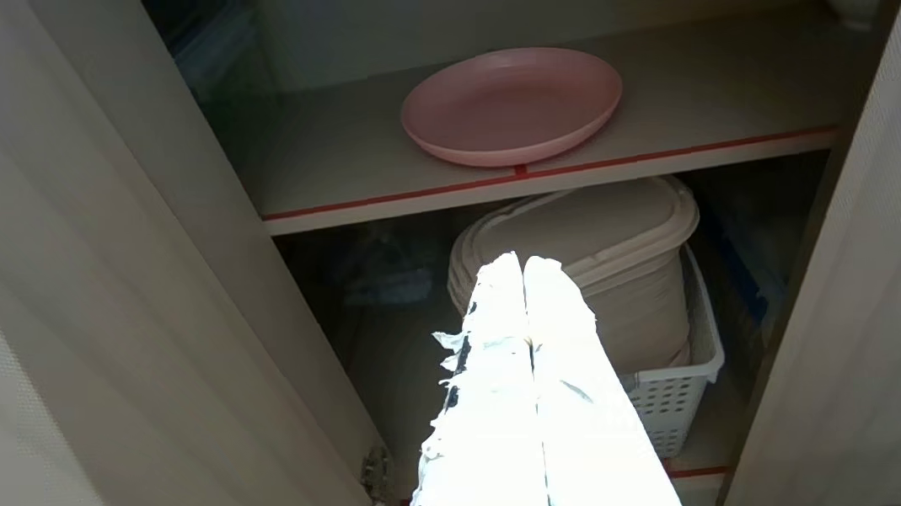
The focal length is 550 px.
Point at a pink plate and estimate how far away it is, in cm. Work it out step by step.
Position in the image: (514, 103)
Opposite edges: (403, 126), (621, 87)
Size in the image = sqrt((621 - 403)**2 + (126 - 87)**2) = 221 px
True size ~ 19.5 cm
Distance = focal length * true size / size in the image = 550 * 19.5 / 221 = 48.5 cm
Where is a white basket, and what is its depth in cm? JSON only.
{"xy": [664, 390], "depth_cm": 58.2}
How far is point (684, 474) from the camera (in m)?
0.64
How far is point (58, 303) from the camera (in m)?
0.25
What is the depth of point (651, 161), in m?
0.43
